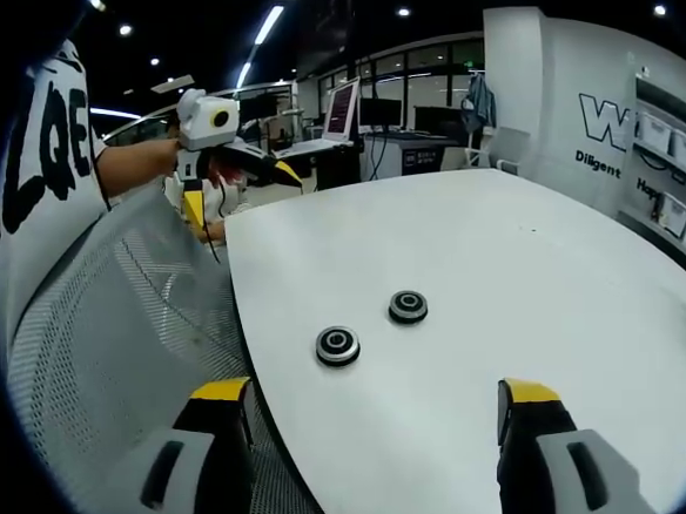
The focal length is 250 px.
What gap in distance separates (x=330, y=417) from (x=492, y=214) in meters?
0.56

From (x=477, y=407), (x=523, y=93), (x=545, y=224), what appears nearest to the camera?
(x=477, y=407)

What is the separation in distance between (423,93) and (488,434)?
3961 mm

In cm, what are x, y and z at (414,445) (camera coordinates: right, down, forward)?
(5.2, 14.9, 14.8)

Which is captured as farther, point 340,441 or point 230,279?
point 230,279

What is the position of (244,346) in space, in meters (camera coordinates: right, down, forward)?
(-0.118, 0.105, 0.266)

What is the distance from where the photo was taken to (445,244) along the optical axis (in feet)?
1.33

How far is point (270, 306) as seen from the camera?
0.30 metres

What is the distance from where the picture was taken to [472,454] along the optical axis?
129mm

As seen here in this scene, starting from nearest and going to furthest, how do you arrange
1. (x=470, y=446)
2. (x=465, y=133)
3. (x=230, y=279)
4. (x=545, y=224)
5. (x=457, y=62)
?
(x=470, y=446) → (x=230, y=279) → (x=545, y=224) → (x=465, y=133) → (x=457, y=62)

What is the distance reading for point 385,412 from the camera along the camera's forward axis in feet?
0.59

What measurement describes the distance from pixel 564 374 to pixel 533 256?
0.26 meters

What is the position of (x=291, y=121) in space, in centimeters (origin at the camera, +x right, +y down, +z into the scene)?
(-84.9, -215.1, 348.3)

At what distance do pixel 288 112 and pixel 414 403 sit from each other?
3799 millimetres

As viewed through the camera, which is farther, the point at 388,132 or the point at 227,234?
the point at 388,132

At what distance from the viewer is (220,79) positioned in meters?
3.27

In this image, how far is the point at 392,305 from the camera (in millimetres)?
268

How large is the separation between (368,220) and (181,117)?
39.6 cm

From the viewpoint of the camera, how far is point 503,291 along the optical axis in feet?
0.95

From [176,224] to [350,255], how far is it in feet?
0.89

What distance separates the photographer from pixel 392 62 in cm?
315.6

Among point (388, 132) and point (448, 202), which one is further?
point (388, 132)

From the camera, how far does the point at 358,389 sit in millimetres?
202
